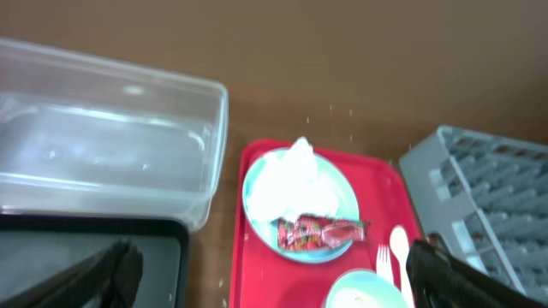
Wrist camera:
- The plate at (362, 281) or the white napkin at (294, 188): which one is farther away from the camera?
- The white napkin.
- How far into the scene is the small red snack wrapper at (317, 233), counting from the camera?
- 39 centimeters.
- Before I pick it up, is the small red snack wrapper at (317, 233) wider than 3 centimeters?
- Yes.
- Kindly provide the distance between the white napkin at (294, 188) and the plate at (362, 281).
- 16 centimeters.
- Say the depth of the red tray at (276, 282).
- 36 centimeters.
